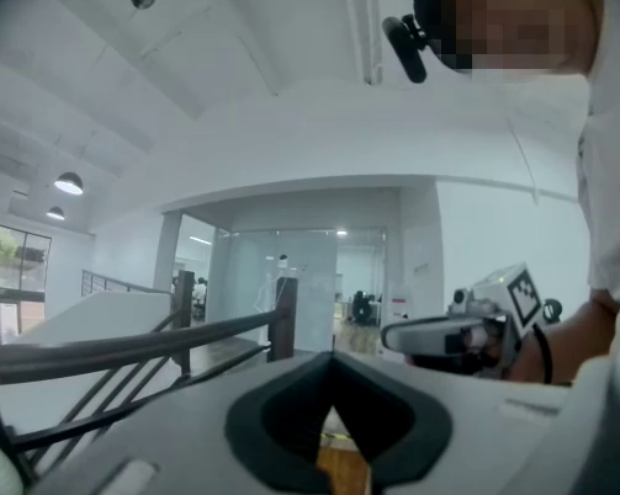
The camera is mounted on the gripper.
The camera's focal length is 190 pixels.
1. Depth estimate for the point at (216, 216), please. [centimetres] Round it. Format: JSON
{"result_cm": 374}
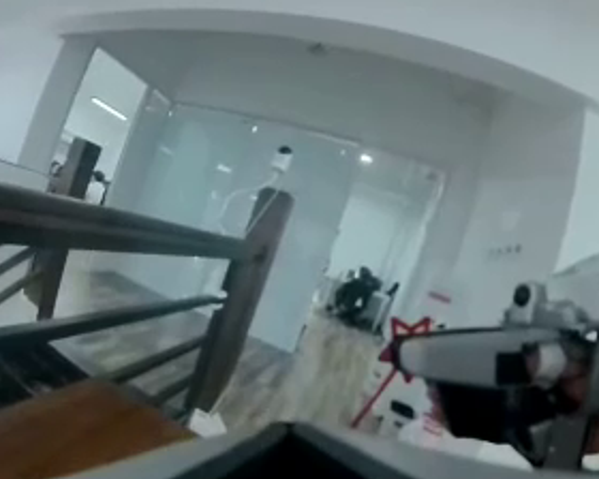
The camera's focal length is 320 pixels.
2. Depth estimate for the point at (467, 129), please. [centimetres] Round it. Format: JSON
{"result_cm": 325}
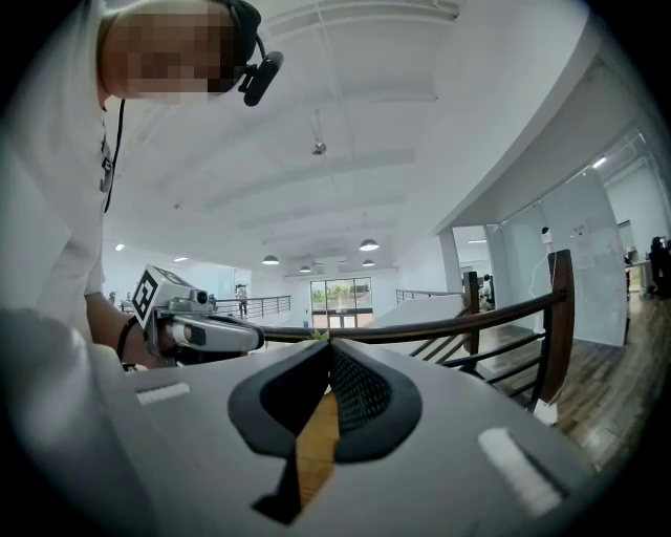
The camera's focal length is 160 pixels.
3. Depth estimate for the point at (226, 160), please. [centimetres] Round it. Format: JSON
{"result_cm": 241}
